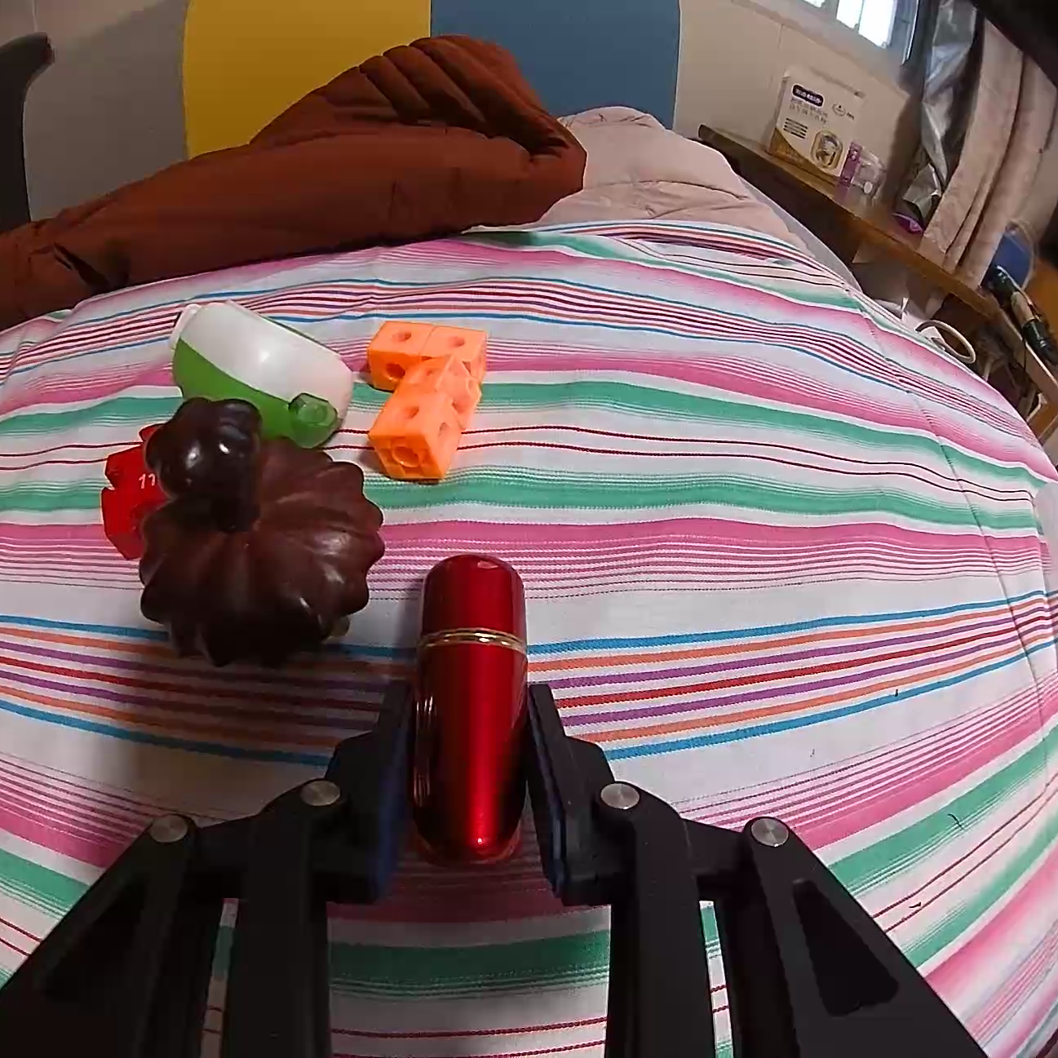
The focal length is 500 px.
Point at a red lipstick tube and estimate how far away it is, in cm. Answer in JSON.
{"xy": [471, 692], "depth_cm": 10.4}
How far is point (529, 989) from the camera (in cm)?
8.6
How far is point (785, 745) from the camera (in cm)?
11.7
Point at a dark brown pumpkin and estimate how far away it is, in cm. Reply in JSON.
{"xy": [258, 551], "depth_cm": 10.3}
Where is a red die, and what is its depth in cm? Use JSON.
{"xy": [132, 494], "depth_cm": 13.3}
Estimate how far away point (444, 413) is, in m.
0.149
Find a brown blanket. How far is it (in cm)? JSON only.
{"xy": [324, 184], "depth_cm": 19.3}
